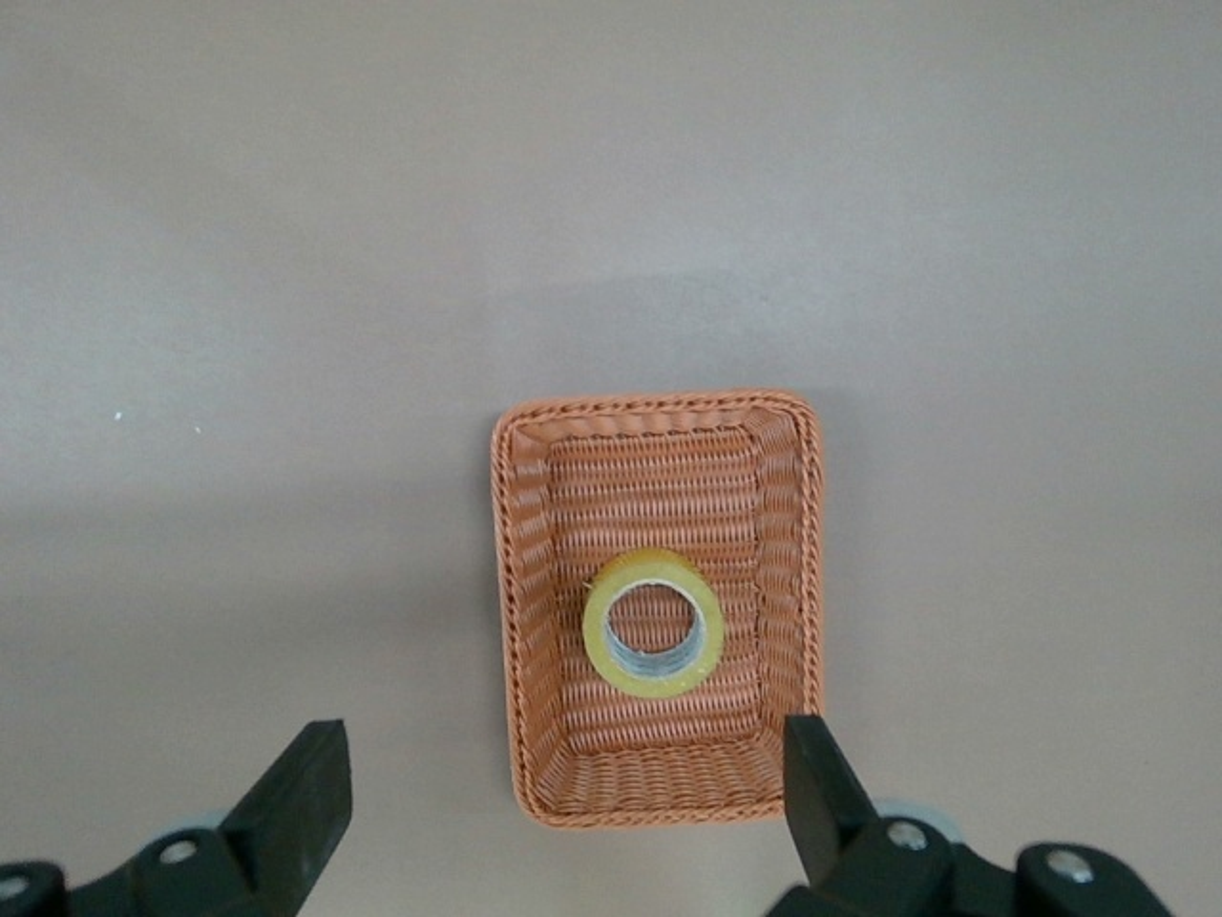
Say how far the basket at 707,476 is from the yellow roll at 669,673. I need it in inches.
approximately 6.2 inches
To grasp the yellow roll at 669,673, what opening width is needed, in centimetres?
approximately 10.7 centimetres
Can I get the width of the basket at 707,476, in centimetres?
approximately 23.9 centimetres
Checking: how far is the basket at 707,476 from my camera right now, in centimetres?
approximately 59.3 centimetres
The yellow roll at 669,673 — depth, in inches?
approximately 22.6 inches
